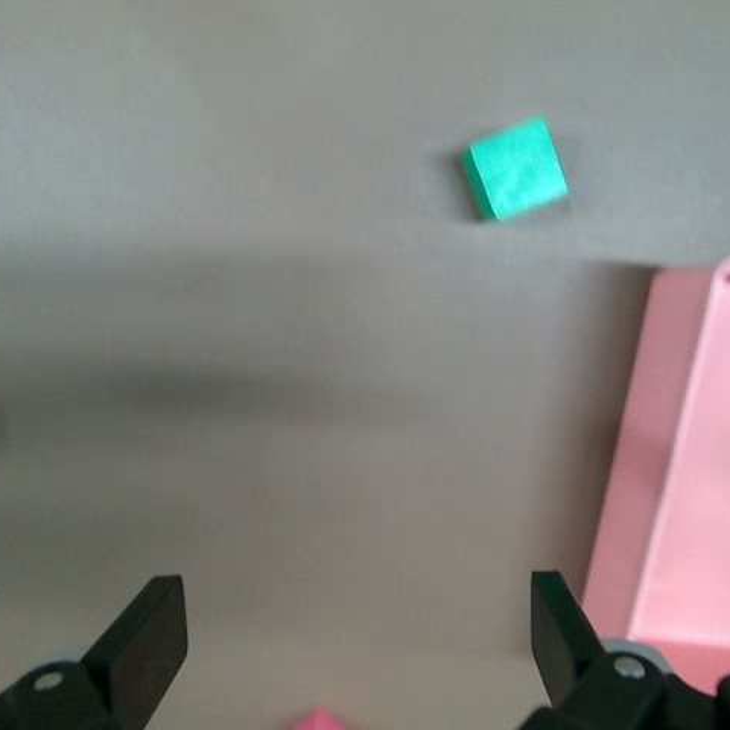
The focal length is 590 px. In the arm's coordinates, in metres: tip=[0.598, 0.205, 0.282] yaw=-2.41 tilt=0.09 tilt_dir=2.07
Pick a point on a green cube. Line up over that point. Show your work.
Green cube: pixel (513, 171)
Going straight down, the gripper lands at: (386, 371)
Error right in the image ≈ 0.081 m
Error up in the image ≈ 0.135 m
Image right, in the arm's axes = (cos(yaw), sin(yaw)) = (cos(-2.41), sin(-2.41)) = (-0.744, -0.668)
Image up, in the arm's axes = (-sin(yaw), cos(yaw)) = (0.668, -0.744)
Move = error right * image right + error up * image up = 0.081 * (-0.744, -0.668) + 0.135 * (0.668, -0.744) = (0.030, -0.155) m
Goal = tip + move = (0.598, 0.205) + (0.030, -0.155) = (0.628, 0.050) m
Distance to move = sqrt(0.030^2 + (-0.155)^2) = 0.158 m
Already lined up (within 0.02 m)? 0.158 >= 0.02, so no
